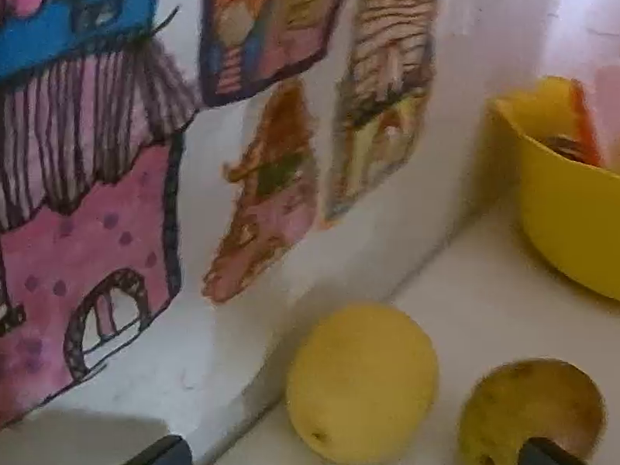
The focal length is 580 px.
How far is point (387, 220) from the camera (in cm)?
25.2
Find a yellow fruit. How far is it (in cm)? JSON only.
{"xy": [363, 377], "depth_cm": 19.3}
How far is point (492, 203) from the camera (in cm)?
43.2
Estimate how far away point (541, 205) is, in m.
0.328
